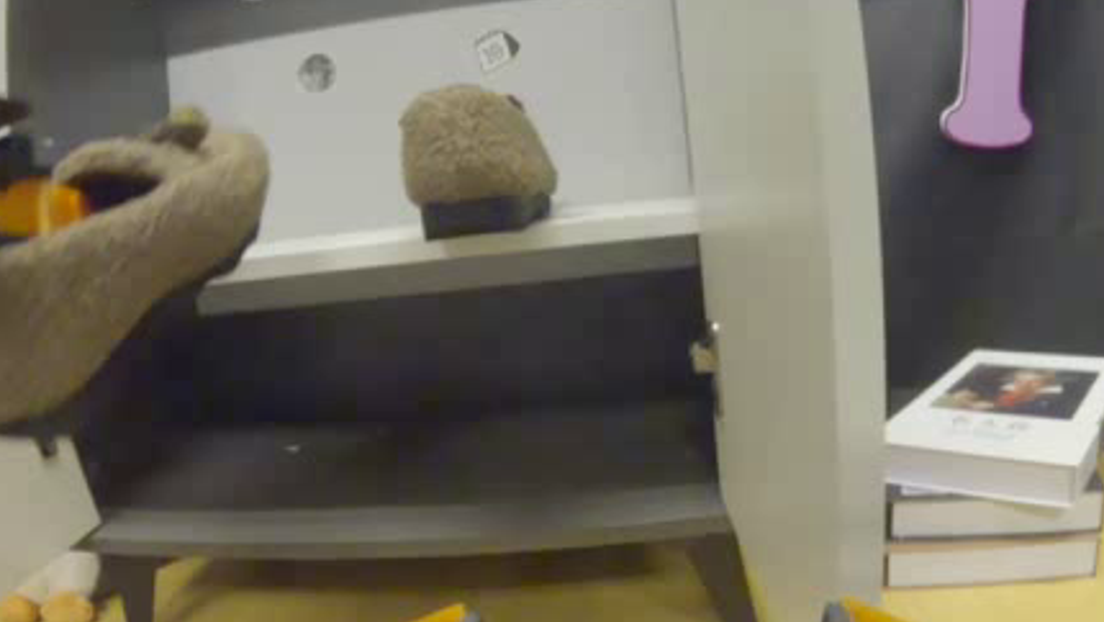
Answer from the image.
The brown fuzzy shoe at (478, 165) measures 0.076 m across.
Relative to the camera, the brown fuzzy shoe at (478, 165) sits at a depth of 0.404 m.
